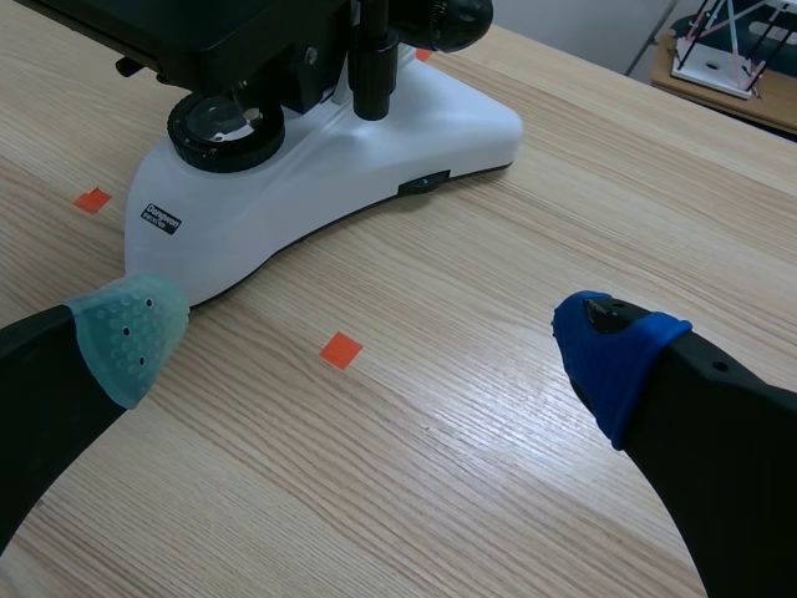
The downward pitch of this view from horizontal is 60°.
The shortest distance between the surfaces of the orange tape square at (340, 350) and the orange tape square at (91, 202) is 198mm.
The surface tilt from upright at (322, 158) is 51°.
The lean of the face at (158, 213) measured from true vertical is 68°.
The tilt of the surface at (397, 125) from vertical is 71°.
